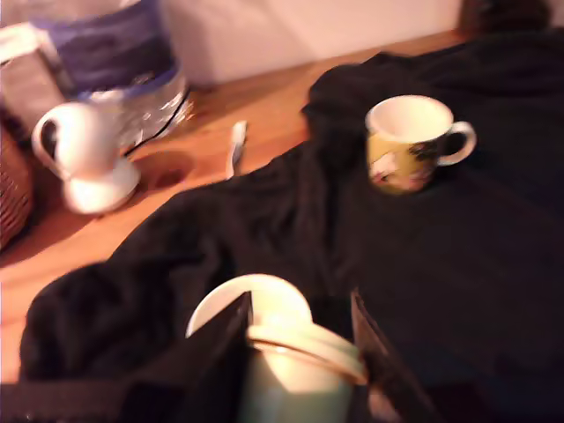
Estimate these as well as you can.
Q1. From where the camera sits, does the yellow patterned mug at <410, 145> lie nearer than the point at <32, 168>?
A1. Yes

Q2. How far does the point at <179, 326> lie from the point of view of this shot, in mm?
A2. 349 mm

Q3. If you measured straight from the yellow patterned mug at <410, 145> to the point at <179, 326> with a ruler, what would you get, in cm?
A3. 27.2 cm

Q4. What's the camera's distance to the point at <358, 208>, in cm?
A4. 43.1 cm

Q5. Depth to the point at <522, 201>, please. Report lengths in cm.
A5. 41.8 cm

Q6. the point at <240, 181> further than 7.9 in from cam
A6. Yes

